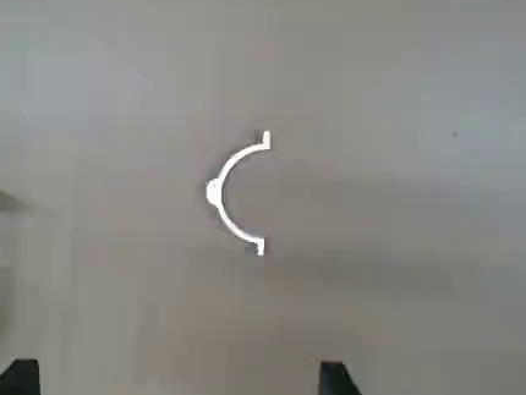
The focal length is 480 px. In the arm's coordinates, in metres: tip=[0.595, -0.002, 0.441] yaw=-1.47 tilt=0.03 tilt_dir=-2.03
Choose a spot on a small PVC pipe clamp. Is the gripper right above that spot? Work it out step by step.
Small PVC pipe clamp: at (214, 192)
Where the gripper would land: (199, 205)
Error right in the image ≈ 0.020 m
Error up in the image ≈ 0.017 m
Image right, in the arm's axes = (cos(yaw), sin(yaw)) = (cos(-1.47), sin(-1.47)) = (0.101, -0.995)
Image up, in the arm's axes = (-sin(yaw), cos(yaw)) = (0.995, 0.101)
Move = error right × image right + error up × image up = 0.020 × (0.101, -0.995) + 0.017 × (0.995, 0.101) = (0.019, -0.018) m
Target = tip + move = (0.595, -0.002) + (0.019, -0.018) = (0.614, -0.020) m
Distance to move = √(0.019² + (-0.018)²) = 0.026 m
Lined up (within 0.02 m)? 0.026 ≥ 0.02, so no
